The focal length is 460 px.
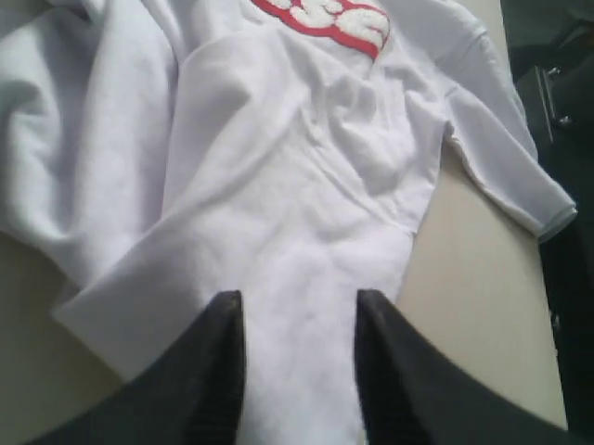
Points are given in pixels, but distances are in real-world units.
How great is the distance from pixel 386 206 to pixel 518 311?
0.327 feet

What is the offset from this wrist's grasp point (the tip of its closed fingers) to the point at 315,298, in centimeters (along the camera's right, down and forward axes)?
(0.7, 1.0, 7.9)

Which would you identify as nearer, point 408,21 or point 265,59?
point 265,59

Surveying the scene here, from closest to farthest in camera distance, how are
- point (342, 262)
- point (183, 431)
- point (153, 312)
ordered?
point (183, 431) → point (153, 312) → point (342, 262)

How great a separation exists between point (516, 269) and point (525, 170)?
0.069 meters

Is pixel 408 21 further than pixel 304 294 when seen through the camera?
Yes

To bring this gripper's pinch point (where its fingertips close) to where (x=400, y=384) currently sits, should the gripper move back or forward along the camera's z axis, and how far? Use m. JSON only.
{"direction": "back", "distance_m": 0.031}

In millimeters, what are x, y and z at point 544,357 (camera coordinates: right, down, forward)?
(140, 87, 259)

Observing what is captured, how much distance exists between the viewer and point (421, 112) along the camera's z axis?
1.007ft

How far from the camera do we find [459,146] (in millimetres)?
310

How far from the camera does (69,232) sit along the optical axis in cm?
15.1

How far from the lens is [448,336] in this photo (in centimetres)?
23.5

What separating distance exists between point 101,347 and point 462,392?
0.117 meters

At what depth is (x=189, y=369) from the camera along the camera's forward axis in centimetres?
8.0

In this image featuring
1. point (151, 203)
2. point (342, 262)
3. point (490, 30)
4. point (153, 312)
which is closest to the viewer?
point (153, 312)

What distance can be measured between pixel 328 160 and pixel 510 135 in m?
0.146

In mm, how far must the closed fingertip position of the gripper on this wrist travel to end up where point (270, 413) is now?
56

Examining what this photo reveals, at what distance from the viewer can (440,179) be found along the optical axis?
301 mm

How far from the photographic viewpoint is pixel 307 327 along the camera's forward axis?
188 millimetres

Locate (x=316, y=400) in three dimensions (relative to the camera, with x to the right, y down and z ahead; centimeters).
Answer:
(0.8, 7.5, 17.2)

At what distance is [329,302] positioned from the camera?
203 millimetres

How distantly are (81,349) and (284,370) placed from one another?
7.1cm

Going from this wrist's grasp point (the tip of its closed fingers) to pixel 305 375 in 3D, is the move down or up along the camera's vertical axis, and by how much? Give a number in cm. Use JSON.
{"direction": "down", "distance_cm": 3.5}

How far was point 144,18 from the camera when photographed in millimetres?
205

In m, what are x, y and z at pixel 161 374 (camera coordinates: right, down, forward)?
(-0.023, 0.029, 0.078)

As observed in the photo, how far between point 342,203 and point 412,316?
6.7 cm
